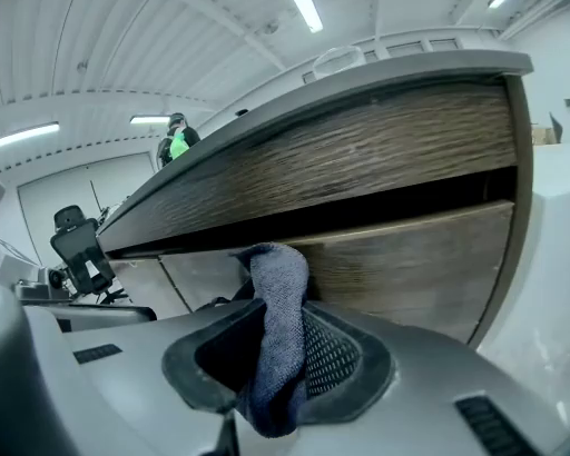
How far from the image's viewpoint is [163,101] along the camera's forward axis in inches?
87.46

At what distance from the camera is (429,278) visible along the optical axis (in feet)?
0.32

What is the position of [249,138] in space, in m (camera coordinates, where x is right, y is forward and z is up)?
(-0.021, 0.094, 0.055)

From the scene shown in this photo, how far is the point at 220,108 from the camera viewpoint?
3441mm

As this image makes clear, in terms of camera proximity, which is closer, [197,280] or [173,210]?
[173,210]

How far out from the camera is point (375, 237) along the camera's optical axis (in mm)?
99

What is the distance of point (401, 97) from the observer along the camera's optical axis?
0.06 m

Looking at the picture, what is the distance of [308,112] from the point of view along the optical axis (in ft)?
0.26

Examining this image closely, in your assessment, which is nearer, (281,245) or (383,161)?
(383,161)

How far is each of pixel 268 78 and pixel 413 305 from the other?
4.23 meters

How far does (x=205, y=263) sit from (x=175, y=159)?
0.11m

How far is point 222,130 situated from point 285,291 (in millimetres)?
110

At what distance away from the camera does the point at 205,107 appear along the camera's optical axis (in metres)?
3.13

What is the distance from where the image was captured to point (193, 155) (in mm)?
111

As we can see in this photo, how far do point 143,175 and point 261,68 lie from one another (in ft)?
12.55

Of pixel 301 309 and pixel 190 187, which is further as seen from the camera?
pixel 190 187

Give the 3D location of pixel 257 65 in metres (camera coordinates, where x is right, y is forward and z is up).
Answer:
(-0.507, 2.431, 3.160)

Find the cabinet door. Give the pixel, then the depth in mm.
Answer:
(413,259), 96 mm
